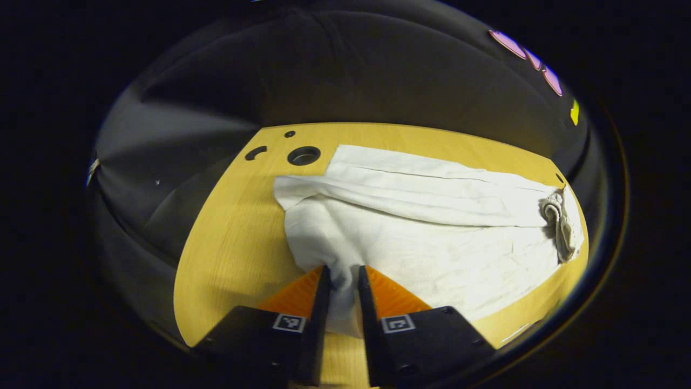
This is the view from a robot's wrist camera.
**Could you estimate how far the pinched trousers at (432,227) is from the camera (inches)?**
About 6.4 in.

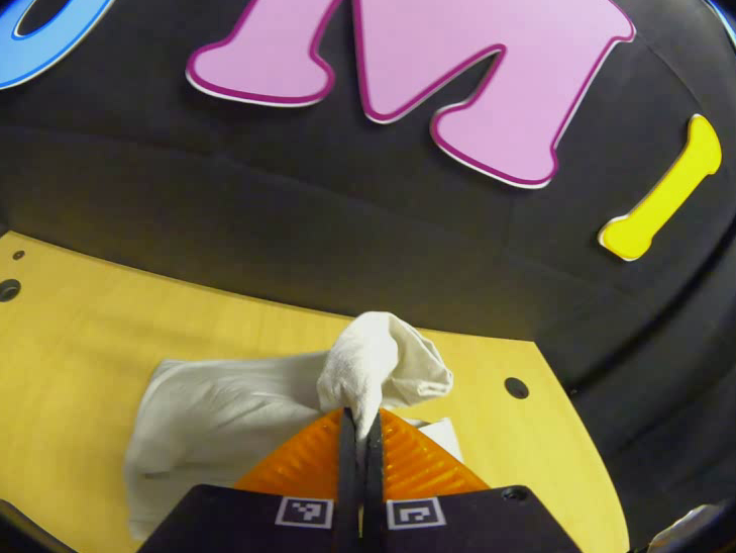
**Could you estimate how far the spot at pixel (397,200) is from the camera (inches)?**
About 12.0 in.

